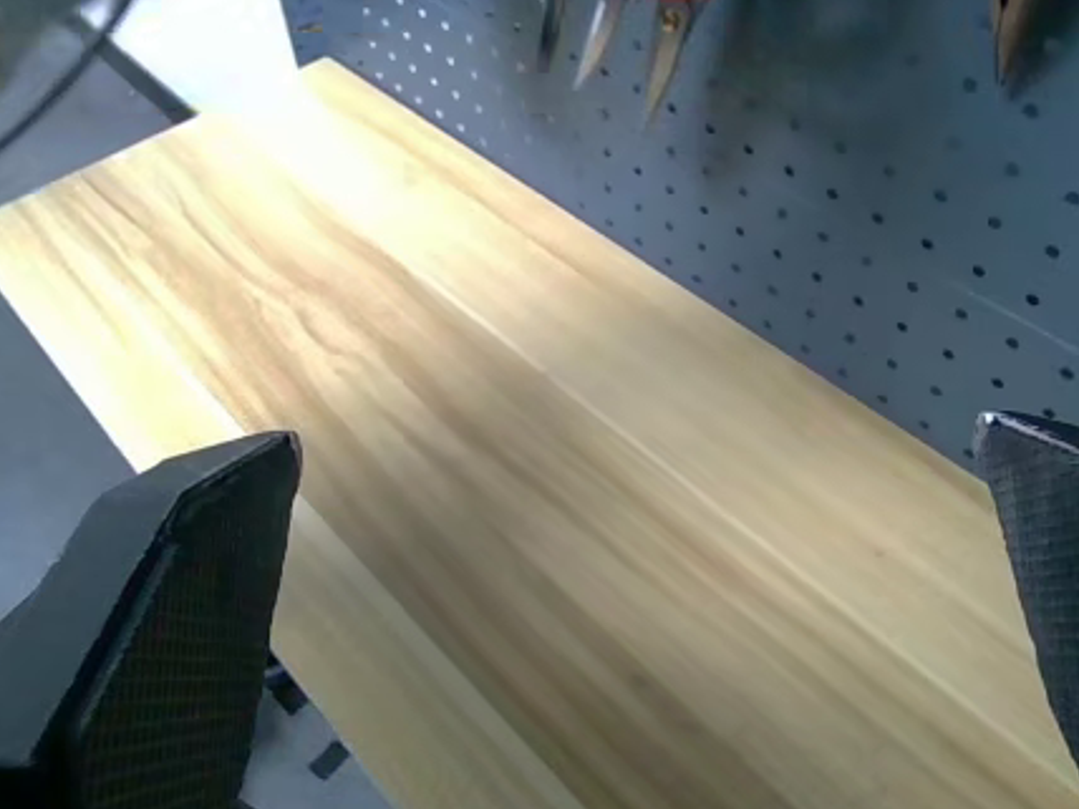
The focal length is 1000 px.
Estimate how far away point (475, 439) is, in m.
0.50
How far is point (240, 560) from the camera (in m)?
0.09
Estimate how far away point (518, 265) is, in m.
0.59
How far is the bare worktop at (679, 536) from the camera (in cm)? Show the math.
True size: about 28.9 cm
Edge pixels: (371, 773), (855, 402)
Size in pixels = sqrt((855 - 371)^2 + (773 - 402)^2) = 610 px
Distance = focal length * true size / size in pixels = 1000 * 28.9 / 610 = 47.4 cm
